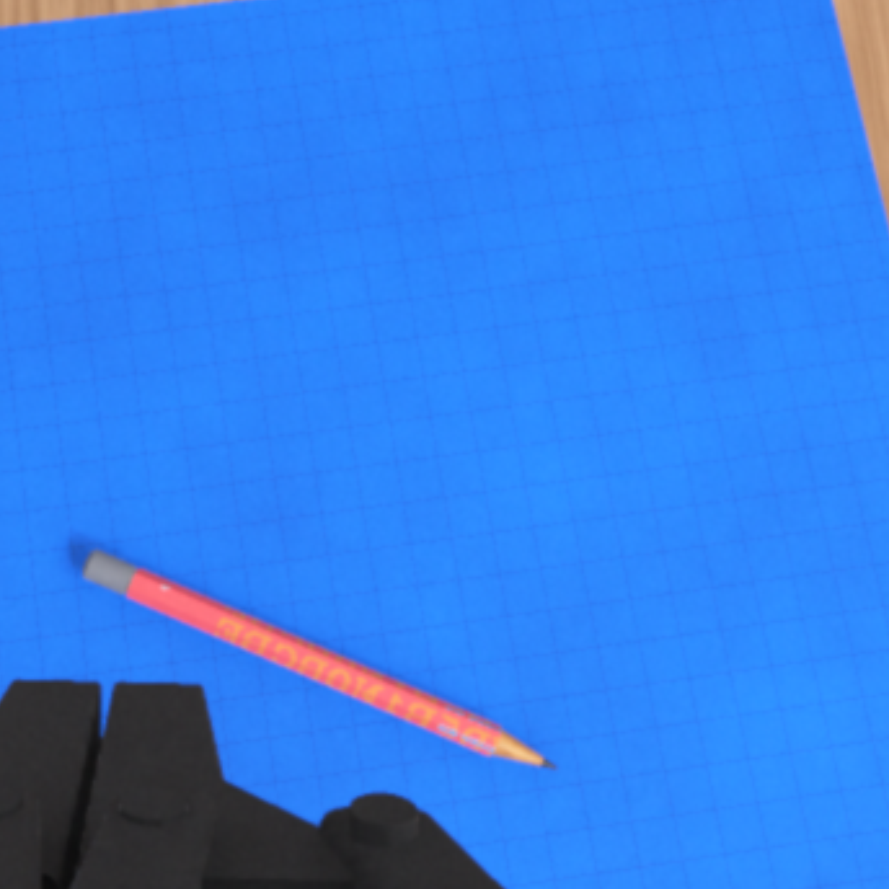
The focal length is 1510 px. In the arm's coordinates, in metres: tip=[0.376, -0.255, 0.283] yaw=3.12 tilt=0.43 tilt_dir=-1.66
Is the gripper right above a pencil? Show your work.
Pencil: pixel (308, 657)
Where the gripper would land: (153, 738)
Gap right in the image ≈ 0.034 m
Gap up in the image ≈ 0.019 m
Image right, in the arm's axes = (cos(yaw), sin(yaw)) = (cos(3.12), sin(3.12)) = (-1.000, 0.022)
Image up, in the arm's axes = (-sin(yaw), cos(yaw)) = (-0.022, -1.000)
Move = gap right × image right + gap up × image up = 0.034 × (-1.000, 0.022) + 0.019 × (-0.022, -1.000) = (-0.034, -0.018) m
Target = tip + move = (0.376, -0.255) + (-0.034, -0.018) = (0.342, -0.273) m
Distance to move = √((-0.034)² + (-0.018)²) = 0.038 m
Lined up (within 0.02 m)? 0.038 ≥ 0.02, so no
